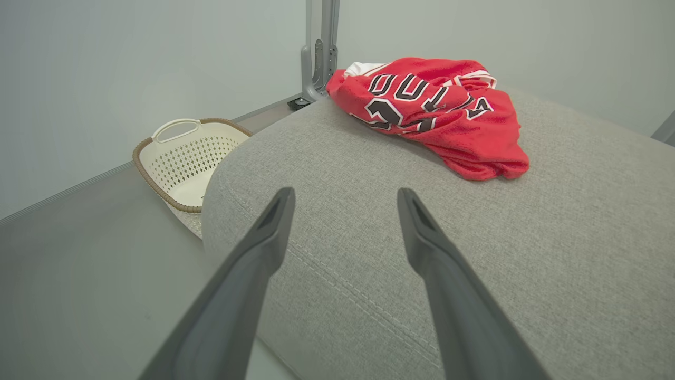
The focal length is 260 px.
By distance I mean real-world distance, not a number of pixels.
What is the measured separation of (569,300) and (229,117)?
33.23 inches

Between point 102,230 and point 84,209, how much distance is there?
94 millimetres

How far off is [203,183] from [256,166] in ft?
1.419

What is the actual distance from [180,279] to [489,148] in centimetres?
50.5

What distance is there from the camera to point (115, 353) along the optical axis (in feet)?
1.177

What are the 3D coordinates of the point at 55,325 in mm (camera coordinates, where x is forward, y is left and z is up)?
(380, 449, -230)

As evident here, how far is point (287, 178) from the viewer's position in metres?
0.249

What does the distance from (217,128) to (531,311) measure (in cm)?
66.1

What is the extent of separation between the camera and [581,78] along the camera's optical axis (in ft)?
1.947

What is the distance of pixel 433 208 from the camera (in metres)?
0.221

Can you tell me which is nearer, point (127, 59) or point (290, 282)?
point (290, 282)

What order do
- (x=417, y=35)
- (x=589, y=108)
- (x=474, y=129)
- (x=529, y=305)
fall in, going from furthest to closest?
(x=417, y=35)
(x=589, y=108)
(x=474, y=129)
(x=529, y=305)

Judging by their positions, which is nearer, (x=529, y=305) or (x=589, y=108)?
(x=529, y=305)

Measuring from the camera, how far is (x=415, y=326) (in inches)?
6.77

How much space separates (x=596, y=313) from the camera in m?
0.164

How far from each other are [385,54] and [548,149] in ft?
2.292

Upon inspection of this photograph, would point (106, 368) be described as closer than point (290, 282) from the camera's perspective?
No

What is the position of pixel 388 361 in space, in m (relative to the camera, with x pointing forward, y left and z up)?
(0.177, -0.036, -0.125)

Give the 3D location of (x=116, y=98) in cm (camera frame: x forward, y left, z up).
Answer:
(54.8, 48.3, 18.3)

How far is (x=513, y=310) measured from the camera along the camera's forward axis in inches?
6.65

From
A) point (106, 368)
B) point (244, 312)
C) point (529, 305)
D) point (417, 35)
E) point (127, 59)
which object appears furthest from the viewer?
point (417, 35)

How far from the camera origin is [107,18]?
477 millimetres

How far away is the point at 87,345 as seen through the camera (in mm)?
363
